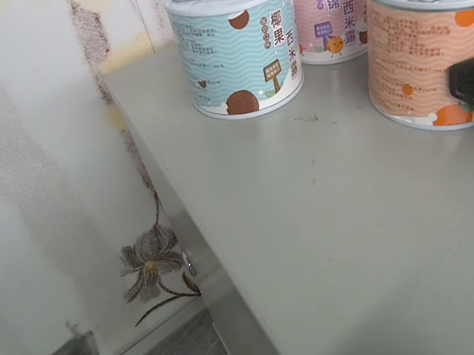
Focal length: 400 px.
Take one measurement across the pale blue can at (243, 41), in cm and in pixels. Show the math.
True span: about 6.7 cm
Endpoints: (178, 50), (297, 34)
Span in the image = sqrt((297 - 178)^2 + (50 - 34)^2) = 120 px
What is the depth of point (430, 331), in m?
0.13
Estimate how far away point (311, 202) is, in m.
0.18
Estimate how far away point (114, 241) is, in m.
0.48
